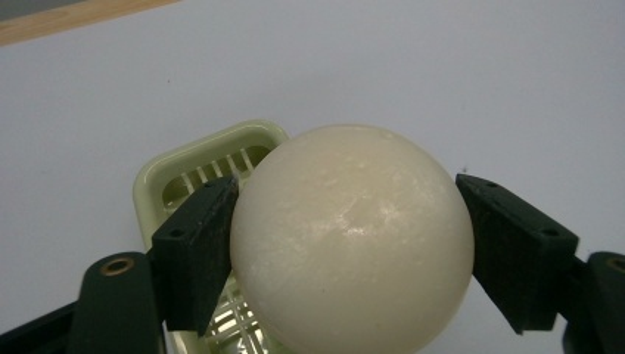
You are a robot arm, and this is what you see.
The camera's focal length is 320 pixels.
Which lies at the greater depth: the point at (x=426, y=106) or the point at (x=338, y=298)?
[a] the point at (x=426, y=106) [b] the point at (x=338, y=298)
a
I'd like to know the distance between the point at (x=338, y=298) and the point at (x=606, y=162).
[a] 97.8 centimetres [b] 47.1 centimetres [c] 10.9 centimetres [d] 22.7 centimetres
d
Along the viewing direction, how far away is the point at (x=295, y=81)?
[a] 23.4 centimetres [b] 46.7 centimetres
a
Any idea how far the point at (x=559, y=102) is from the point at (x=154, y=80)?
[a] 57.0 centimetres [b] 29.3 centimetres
b
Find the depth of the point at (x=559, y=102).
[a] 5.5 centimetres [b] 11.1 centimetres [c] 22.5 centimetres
c
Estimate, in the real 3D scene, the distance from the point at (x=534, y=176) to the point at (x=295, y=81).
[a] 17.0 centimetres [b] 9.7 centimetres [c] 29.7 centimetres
a
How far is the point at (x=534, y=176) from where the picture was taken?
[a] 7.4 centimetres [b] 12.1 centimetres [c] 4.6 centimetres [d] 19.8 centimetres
d
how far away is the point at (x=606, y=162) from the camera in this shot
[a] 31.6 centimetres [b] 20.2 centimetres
b
